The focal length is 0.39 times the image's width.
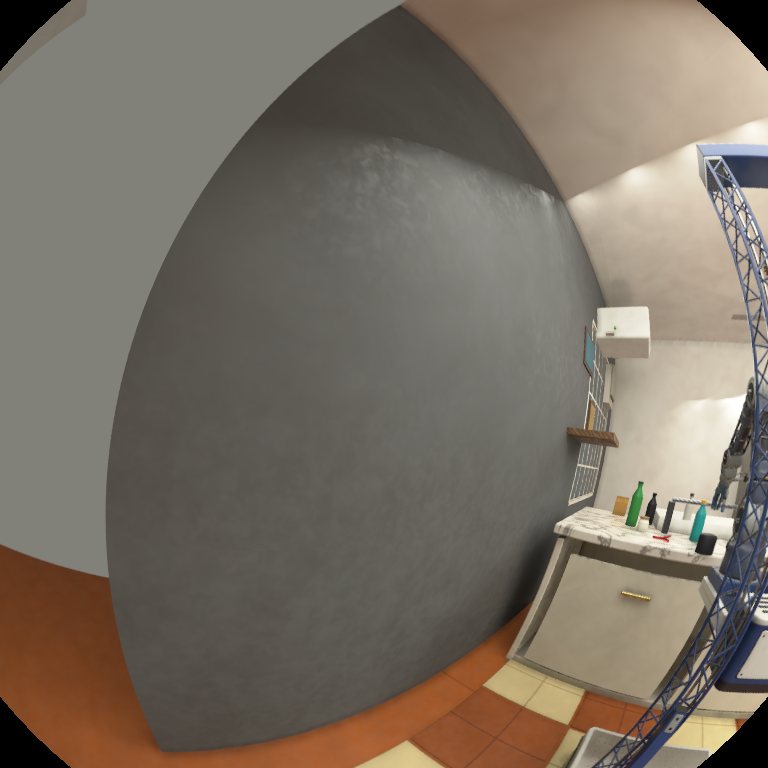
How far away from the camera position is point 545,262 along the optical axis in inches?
49.43

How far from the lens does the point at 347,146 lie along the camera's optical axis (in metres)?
0.518

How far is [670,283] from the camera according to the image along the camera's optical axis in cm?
183.3

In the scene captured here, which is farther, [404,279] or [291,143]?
[404,279]

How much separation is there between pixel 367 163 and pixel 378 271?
27.6cm

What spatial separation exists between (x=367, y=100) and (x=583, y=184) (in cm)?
179.7

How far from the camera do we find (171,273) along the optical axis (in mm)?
346

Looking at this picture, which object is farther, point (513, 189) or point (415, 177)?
point (513, 189)

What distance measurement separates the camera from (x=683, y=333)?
2.401 metres

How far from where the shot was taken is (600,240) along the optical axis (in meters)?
1.856

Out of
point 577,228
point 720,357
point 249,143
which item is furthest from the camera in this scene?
point 720,357

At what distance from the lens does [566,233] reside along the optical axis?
159.9cm

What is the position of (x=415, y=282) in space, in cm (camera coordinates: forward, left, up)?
(66.8, -7.4, 23.7)

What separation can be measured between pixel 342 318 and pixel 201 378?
10.88 inches

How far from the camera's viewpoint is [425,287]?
690 millimetres

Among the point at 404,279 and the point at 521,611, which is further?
the point at 521,611

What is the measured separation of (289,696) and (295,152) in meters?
1.313

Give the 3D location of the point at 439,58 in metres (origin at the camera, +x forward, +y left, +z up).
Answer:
(0.733, -0.246, 1.440)

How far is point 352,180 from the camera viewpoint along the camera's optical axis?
53.7 cm

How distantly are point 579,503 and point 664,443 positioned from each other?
69.70 inches

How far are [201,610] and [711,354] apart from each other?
16.414 ft

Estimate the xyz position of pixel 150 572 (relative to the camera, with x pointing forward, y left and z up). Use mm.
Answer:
(317, 389, -314)

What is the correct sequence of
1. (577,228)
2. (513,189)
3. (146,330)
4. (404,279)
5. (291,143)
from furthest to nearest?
(577,228)
(513,189)
(404,279)
(291,143)
(146,330)
